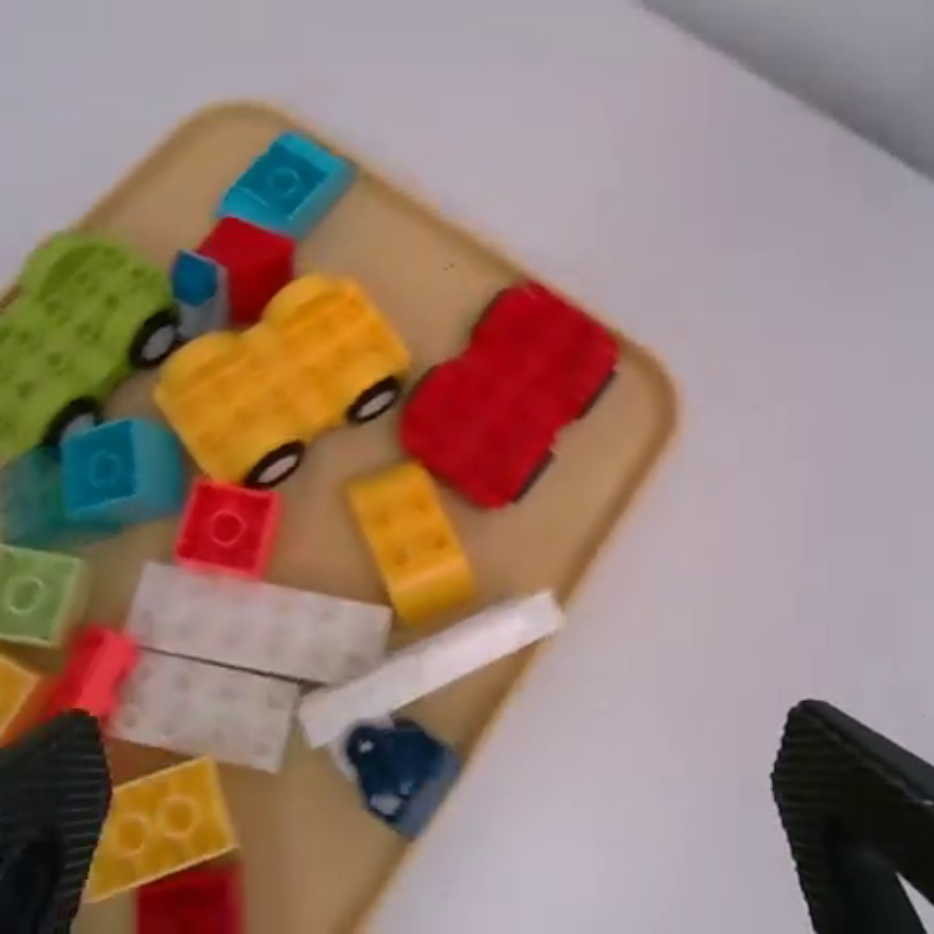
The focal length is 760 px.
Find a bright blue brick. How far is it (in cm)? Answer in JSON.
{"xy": [283, 185], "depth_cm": 33.6}
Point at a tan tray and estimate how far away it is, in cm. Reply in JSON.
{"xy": [613, 462], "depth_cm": 33.2}
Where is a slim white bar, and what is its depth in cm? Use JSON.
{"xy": [444, 666], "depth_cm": 26.2}
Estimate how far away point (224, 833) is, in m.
0.252
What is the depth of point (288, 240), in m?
0.313
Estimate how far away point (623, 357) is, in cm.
34.7
